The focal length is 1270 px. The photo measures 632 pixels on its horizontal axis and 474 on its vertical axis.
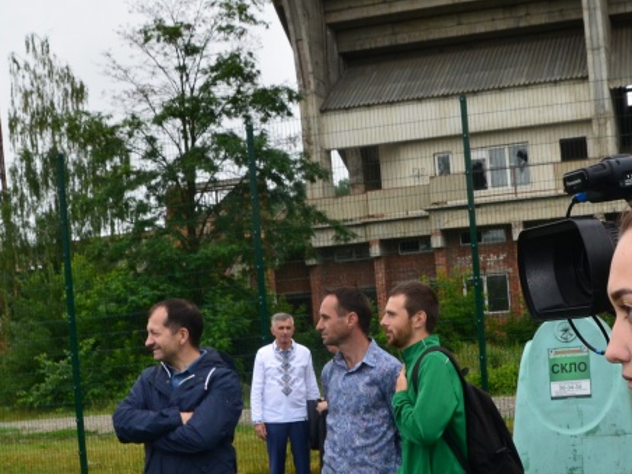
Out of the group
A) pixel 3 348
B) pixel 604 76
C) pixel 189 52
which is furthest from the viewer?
pixel 604 76

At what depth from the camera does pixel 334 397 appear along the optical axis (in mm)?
6698

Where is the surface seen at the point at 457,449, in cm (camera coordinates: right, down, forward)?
(68, 101, 599)

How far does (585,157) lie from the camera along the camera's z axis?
112 ft

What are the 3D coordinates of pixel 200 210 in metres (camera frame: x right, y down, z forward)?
(-1.24, -0.28, 13.85)

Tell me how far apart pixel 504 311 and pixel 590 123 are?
2286cm

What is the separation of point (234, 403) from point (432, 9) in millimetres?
34970

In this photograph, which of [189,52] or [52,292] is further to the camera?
[189,52]

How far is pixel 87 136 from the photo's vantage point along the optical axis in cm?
2593

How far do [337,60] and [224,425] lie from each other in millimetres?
35916

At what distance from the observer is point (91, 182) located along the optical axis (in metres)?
20.3

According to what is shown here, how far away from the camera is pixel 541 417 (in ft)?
24.8

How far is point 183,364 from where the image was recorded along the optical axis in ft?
21.7

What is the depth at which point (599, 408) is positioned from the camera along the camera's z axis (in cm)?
744

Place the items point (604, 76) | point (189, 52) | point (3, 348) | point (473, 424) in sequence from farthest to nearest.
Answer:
point (604, 76) → point (189, 52) → point (3, 348) → point (473, 424)

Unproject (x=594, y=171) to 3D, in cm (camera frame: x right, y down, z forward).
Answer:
(47, -11, 217)

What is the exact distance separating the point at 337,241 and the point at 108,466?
3.67 meters

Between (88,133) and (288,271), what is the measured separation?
13.2 meters

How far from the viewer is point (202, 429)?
6.20 m

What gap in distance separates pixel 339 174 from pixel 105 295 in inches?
980

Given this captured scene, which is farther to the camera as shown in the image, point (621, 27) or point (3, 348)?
point (621, 27)

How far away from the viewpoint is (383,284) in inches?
495

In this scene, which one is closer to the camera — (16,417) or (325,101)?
(16,417)
